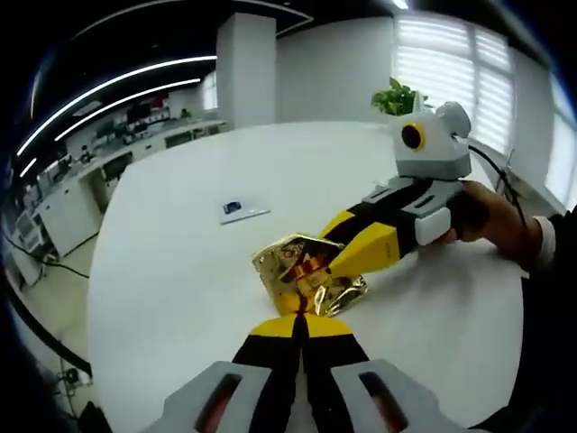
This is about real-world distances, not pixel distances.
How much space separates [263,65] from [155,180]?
2.76 m

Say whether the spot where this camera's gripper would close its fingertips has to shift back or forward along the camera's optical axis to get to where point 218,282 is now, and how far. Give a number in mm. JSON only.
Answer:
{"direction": "forward", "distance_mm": 19}

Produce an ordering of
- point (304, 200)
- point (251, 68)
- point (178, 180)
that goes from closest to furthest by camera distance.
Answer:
point (304, 200) → point (178, 180) → point (251, 68)

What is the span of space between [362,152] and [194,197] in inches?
17.11

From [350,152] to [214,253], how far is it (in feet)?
1.41

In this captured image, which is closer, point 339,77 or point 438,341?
point 438,341

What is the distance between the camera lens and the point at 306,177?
0.32m

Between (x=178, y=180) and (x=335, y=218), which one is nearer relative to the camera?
(x=335, y=218)

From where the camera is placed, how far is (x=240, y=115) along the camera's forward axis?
2214mm

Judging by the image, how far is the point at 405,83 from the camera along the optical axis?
5.263 ft

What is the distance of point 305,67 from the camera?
7.942 feet

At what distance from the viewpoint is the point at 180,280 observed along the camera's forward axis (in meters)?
0.14

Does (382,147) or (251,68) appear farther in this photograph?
(251,68)

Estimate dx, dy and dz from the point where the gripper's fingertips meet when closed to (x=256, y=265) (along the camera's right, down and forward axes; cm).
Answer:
(-2.5, -2.5, 0.0)

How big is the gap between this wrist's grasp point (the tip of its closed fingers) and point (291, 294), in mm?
7

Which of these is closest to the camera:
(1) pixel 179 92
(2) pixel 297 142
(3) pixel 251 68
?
(2) pixel 297 142

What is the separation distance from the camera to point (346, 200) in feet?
0.83

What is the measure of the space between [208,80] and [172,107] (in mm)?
1198

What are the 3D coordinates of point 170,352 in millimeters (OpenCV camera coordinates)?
(-88, 86, 89)

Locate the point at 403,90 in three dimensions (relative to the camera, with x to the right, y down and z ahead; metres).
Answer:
(0.609, -0.791, 0.756)

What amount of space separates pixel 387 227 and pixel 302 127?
91.9cm

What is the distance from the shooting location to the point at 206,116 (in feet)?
11.64

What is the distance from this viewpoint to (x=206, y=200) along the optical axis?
255 millimetres

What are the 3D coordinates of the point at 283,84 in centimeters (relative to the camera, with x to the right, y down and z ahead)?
(-27.0, -277.8, 291.7)

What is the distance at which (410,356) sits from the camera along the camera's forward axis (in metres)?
0.09

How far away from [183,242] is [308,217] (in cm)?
14.5

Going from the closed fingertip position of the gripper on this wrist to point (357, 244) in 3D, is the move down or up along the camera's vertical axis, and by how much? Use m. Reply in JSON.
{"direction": "up", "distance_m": 0.040}
